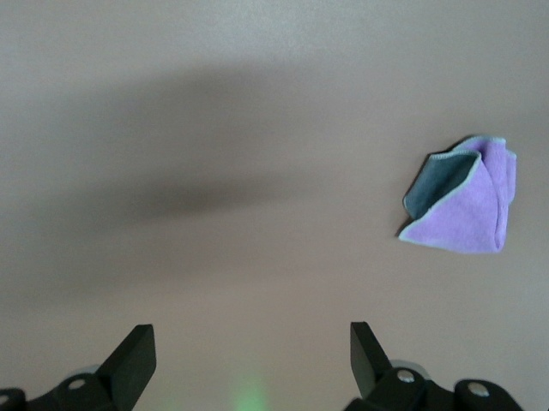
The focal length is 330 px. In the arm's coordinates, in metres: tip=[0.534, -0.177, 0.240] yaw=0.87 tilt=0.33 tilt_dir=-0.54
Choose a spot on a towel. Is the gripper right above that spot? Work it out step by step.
Towel: pixel (467, 205)
Spot straight below the gripper: (252, 167)
Gap right in the picture ≈ 0.246 m
Gap up in the picture ≈ -0.041 m
Picture right, in the arm's axes = (cos(yaw), sin(yaw)) = (cos(0.87), sin(0.87)) = (0.645, 0.764)
Picture up, in the arm's axes = (-sin(yaw), cos(yaw)) = (-0.764, 0.645)
Move = gap right * picture right + gap up * picture up = 0.246 * (0.645, 0.764) + (-0.041) * (-0.764, 0.645) = (0.190, 0.161) m
Target = tip + move = (0.534, -0.177) + (0.190, 0.161) = (0.724, -0.016) m
Distance to move = sqrt(0.190^2 + 0.161^2) = 0.249 m
Lined up (within 0.02 m)? 0.249 >= 0.02, so no
